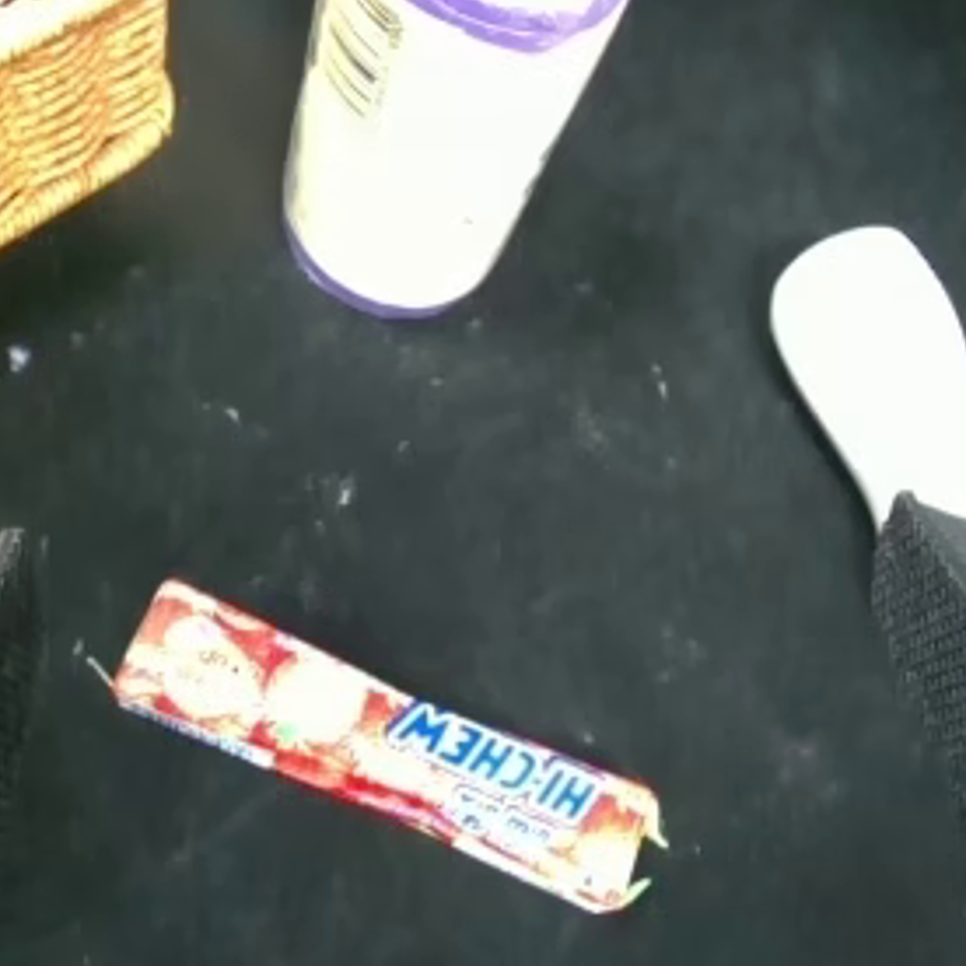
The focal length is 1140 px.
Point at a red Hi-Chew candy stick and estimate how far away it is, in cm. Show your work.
Pixel: (229, 680)
Edges: (134, 637), (634, 855)
Size in the image = sqrt((634 - 134)^2 + (855 - 637)^2) = 545 px
Physical size ≈ 12.4 cm
Depth = focal length * physical size / size in the image = 1140 * 12.4 / 545 = 25.9 cm
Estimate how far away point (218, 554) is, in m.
0.282
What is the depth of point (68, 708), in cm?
26.3
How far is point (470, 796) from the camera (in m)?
0.256
